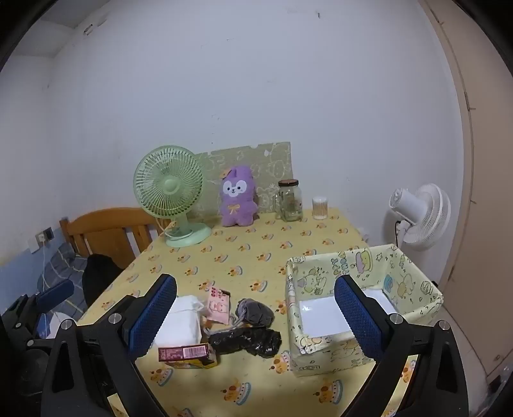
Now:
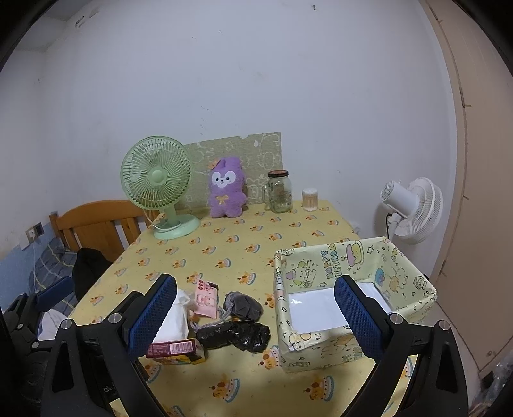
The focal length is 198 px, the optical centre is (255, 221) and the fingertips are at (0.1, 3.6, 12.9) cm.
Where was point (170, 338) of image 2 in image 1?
[184, 342]
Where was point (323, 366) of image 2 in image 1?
[333, 370]
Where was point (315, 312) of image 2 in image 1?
[325, 318]
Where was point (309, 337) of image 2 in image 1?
[320, 341]
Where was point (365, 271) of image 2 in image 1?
[374, 278]
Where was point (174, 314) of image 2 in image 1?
[188, 319]
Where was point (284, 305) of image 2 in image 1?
[296, 310]
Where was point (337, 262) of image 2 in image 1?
[347, 269]
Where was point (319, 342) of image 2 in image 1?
[329, 345]
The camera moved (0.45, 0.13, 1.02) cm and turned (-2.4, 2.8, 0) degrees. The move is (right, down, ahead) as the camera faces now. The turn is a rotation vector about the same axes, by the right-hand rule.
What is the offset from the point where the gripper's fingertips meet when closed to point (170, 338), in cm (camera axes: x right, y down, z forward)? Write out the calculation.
Same point in image 1: (184, 342)
Lens distortion: too large to triangulate
Depth ~ 21.6 cm
Right of the camera ~ -11.5 cm
Down from the camera ~ 15.9 cm
Offset = (right, down, depth) - fingertips = (-11.5, 15.9, 21.6) - (0.1, 3.6, 12.9) = (-11.6, 12.3, 8.7) cm
Is that point where the fingertips would close? no
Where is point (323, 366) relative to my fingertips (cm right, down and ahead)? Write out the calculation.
Same point in image 1: (333, 370)
Lens distortion: too large to triangulate
Depth ~ 19.0 cm
Right of the camera ~ 8.8 cm
Down from the camera ~ 18.5 cm
Offset = (right, down, depth) - fingertips = (8.8, 18.5, 19.0) - (0.1, 3.6, 12.9) = (8.7, 14.9, 6.1) cm
Is that point where the fingertips would close? no
